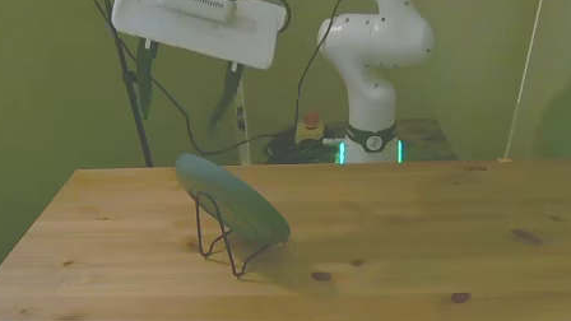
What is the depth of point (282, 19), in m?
0.619
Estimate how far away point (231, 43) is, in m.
0.609
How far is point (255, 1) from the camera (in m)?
0.597
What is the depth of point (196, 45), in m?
0.607
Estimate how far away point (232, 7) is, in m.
0.596
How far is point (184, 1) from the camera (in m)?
0.592
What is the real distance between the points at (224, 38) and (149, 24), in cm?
9.0
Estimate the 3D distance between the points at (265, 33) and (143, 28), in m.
0.147
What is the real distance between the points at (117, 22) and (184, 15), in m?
0.079
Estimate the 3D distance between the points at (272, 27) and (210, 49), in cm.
8.0
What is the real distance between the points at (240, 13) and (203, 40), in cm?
5.5
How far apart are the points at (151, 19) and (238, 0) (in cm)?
10.8
